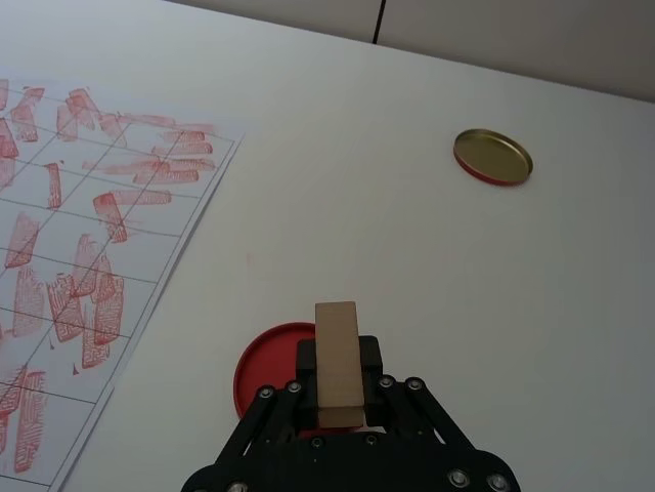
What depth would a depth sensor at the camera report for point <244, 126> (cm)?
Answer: 30.6
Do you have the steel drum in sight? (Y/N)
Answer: N.
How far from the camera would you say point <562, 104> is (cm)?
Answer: 37.8
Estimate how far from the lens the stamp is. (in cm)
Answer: 16.5
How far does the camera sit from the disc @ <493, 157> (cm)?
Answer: 31.9
